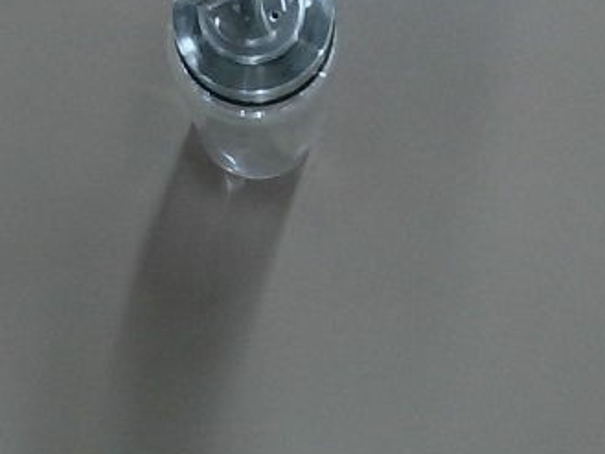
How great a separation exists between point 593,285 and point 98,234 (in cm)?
24.4

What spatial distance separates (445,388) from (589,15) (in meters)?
0.200

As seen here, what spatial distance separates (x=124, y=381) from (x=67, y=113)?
13.8 centimetres

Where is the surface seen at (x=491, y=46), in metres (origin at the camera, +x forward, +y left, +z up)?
(0.435, -0.095, 0.091)

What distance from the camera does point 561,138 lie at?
0.434 m

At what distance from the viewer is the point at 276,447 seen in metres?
0.419

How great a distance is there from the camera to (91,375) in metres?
0.416

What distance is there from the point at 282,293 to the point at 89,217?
0.104 meters

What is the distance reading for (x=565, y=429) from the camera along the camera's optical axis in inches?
16.84

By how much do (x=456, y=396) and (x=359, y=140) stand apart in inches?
5.24

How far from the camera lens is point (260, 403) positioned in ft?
1.378

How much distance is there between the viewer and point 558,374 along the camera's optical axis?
0.429 meters

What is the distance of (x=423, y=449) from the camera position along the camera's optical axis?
423 mm

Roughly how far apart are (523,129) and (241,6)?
21.9 centimetres

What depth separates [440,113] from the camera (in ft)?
1.416

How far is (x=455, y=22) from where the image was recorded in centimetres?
43.4

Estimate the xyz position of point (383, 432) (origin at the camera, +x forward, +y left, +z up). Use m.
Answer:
(0.423, -0.038, -0.099)

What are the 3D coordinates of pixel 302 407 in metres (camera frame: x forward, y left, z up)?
(0.421, 0.000, -0.088)
